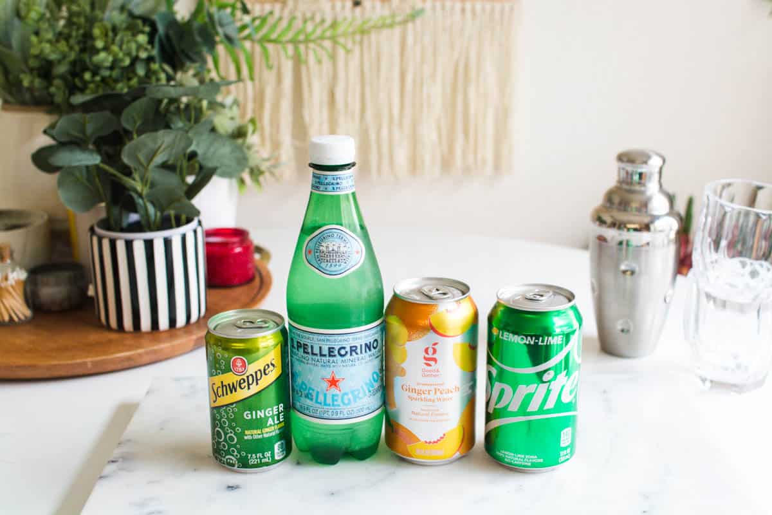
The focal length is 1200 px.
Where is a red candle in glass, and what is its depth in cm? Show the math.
Location: (228, 257)
Endpoints: (227, 228), (231, 286)
Size in pixels = sqrt((231 - 227)^2 + (286 - 228)^2) = 58 px
True size ≈ 5.9 cm
Distance from the camera = focal length * true size / size in pixels = 1200 * 5.9 / 58 = 122.1 cm
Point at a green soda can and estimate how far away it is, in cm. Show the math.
Location: (533, 376)
Endpoints: (528, 471), (536, 284)
Size in pixels = sqrt((536 - 528)^2 + (471 - 284)^2) = 187 px
True size ≈ 13.1 cm
Distance from the camera = focal length * true size / size in pixels = 1200 * 13.1 / 187 = 84.1 cm
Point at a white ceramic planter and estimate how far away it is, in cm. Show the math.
Location: (148, 277)
Endpoints: (94, 277), (204, 277)
Size in pixels = 204 - 94 = 110 px
True size ≈ 9.9 cm
Distance from the camera = focal length * true size / size in pixels = 1200 * 9.9 / 110 = 108.0 cm
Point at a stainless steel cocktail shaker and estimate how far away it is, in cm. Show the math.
Location: (633, 256)
Endpoints: (626, 356), (641, 150)
Size in pixels = sqrt((641 - 626)^2 + (356 - 150)^2) = 207 px
True size ≈ 17.9 cm
Distance from the camera = focal length * true size / size in pixels = 1200 * 17.9 / 207 = 103.8 cm
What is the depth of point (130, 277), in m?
1.082
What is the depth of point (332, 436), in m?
0.869
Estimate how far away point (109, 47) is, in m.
1.102
